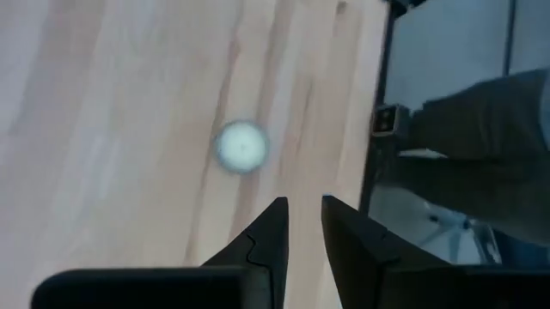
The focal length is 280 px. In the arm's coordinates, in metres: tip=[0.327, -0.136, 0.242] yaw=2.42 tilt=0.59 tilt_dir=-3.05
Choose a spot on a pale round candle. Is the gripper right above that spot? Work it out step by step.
Pale round candle: at (241, 140)
Going straight down, the gripper lands at: (201, 185)
Offset right in the picture ≈ 0.043 m
Offset up in the picture ≈ 0.054 m
Picture right, in the arm's axes = (cos(yaw), sin(yaw)) = (cos(2.42), sin(2.42)) = (-0.751, 0.661)
Picture up, in the arm's axes = (-sin(yaw), cos(yaw)) = (-0.661, -0.751)
Move = offset right × picture right + offset up × picture up = 0.043 × (-0.751, 0.661) + 0.054 × (-0.661, -0.751) = (-0.068, -0.012) m
New position = tip + move = (0.327, -0.136) + (-0.068, -0.012) = (0.259, -0.148) m
Distance to move = √((-0.068)² + (-0.012)²) = 0.069 m
Lined up (within 0.02 m)? 0.069 ≥ 0.02, so no
